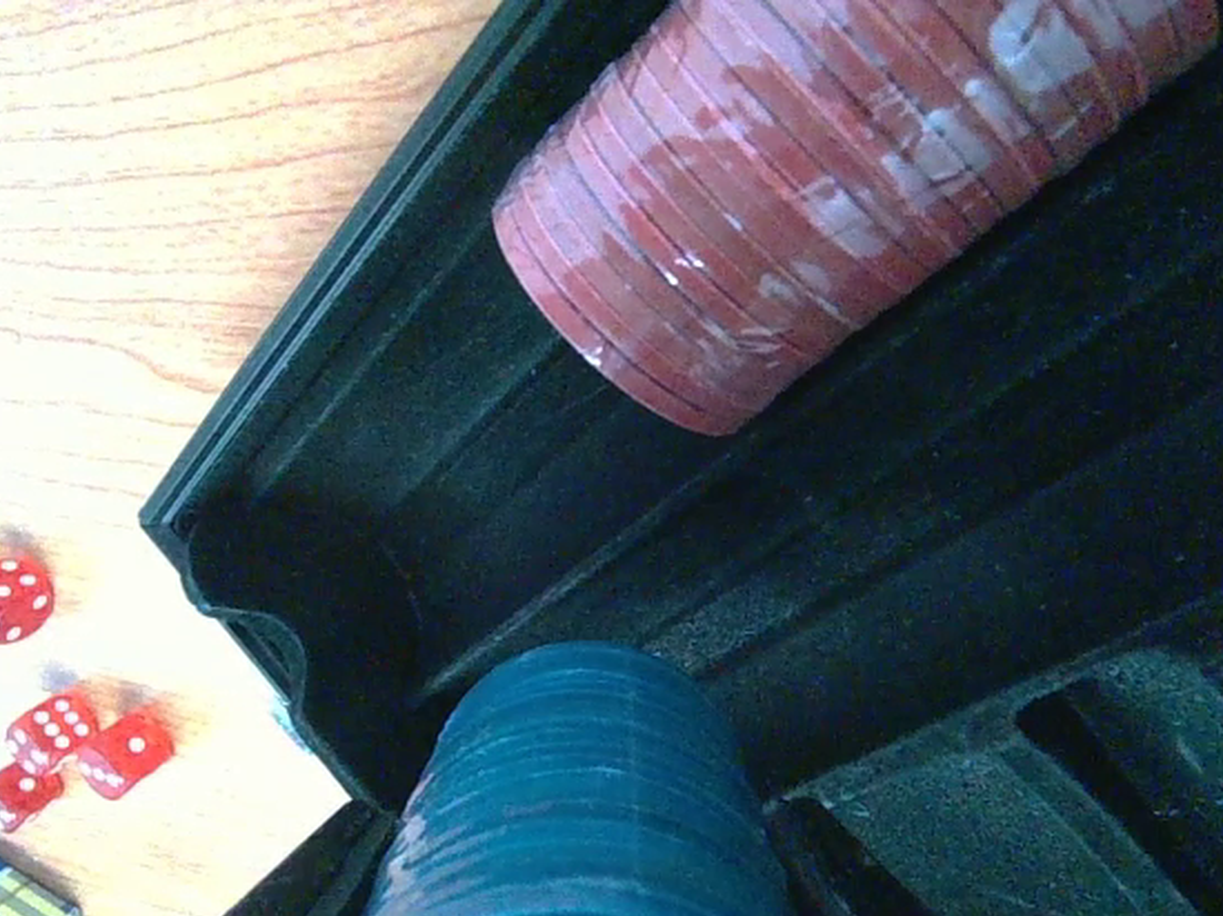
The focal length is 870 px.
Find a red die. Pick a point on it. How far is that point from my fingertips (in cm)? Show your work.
Where the fingertips would meet: pixel (577, 841), depth: about 9.5 cm
Red die: pixel (5, 594), depth: about 21.4 cm
Ahead = object depth - fingertip depth = 21.4 - 9.5 = 11.9 cm
Right of the fingertips: about -14.1 cm
Down from the fingertips: about -1.8 cm
Distance = sqrt(ahead^2 + right^2 + down^2) = sqrt(11.9^2 + (-14.1)^2 + (-1.8)^2) = 18.5 cm
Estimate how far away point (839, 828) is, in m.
0.080
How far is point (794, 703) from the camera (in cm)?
13.3
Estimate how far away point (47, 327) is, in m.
0.188
